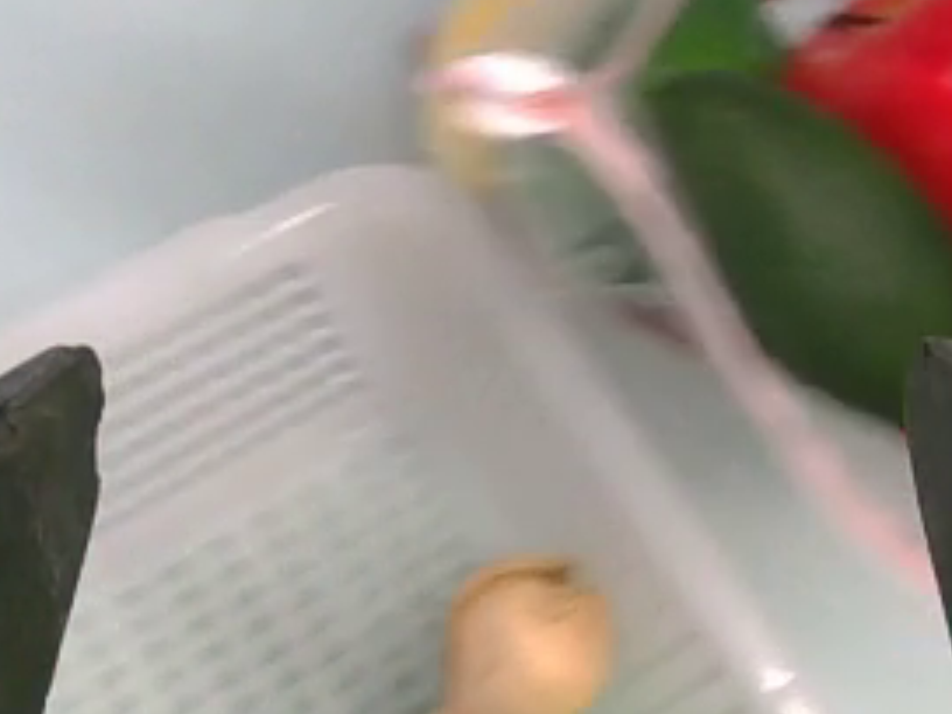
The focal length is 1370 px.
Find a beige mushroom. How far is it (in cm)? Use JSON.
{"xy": [526, 624], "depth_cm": 35.8}
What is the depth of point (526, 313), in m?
0.366
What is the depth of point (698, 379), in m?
0.461
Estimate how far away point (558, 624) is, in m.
0.359
